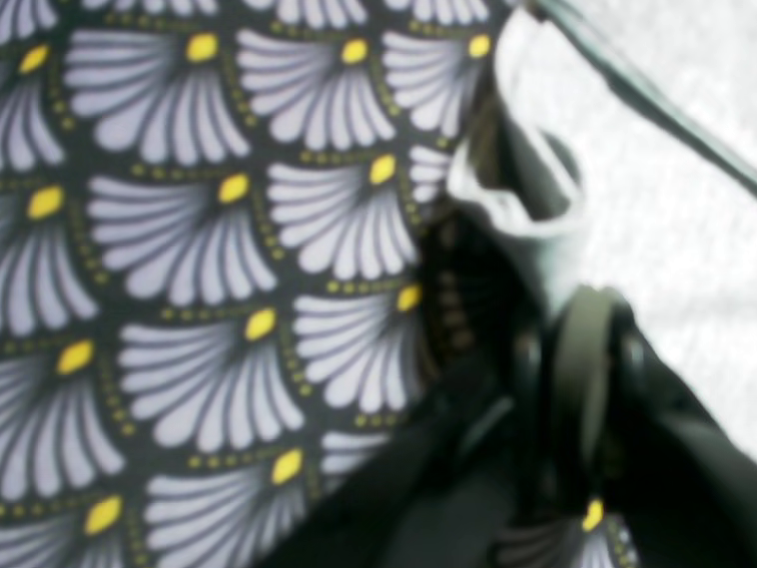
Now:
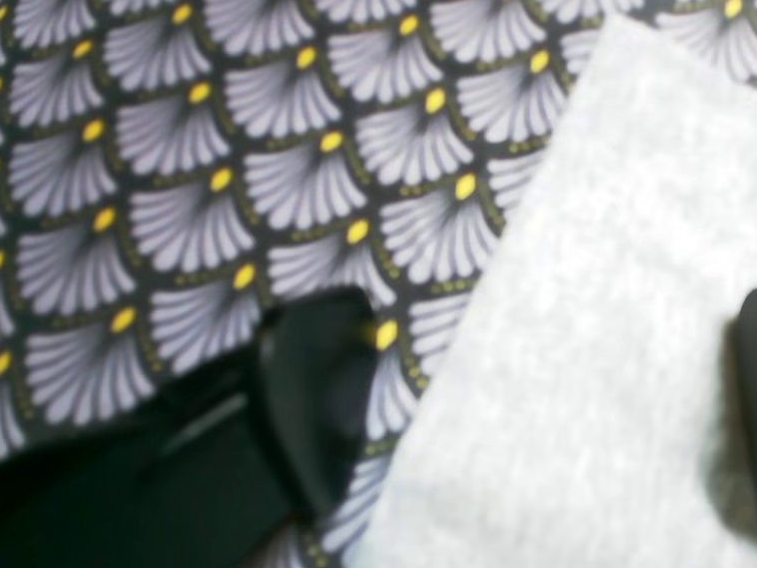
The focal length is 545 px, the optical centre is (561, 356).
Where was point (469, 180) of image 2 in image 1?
out of view
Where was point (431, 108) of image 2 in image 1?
out of view
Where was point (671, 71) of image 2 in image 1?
out of view
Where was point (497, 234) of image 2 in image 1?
out of view
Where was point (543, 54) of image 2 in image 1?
out of view
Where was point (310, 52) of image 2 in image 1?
out of view
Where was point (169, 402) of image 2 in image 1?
on the gripper
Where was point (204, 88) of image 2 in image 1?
out of view
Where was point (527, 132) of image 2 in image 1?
out of view
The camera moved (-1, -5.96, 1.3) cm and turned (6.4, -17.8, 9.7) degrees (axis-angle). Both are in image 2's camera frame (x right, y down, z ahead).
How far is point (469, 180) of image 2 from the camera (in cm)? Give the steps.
Same point in image 1: out of view, so can't triangulate
Depth ≈ 13.5 cm
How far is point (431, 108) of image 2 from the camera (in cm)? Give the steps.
Same point in image 1: out of view, so can't triangulate
Depth ≈ 14.2 cm
